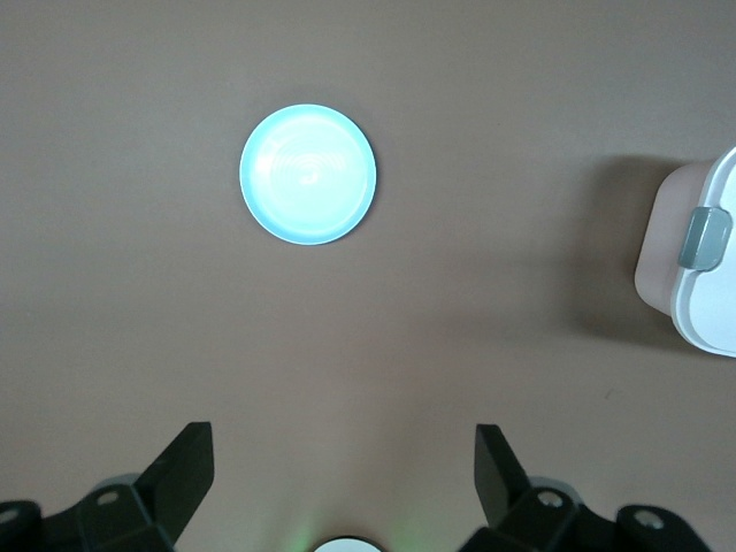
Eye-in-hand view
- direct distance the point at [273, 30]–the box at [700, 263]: 23 inches
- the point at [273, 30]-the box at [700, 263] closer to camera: The box at [700, 263]
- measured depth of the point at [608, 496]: 27 inches
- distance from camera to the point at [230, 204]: 25 inches
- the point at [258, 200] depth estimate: 24 inches
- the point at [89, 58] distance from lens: 23 inches
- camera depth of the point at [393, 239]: 25 inches
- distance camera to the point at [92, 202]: 25 inches
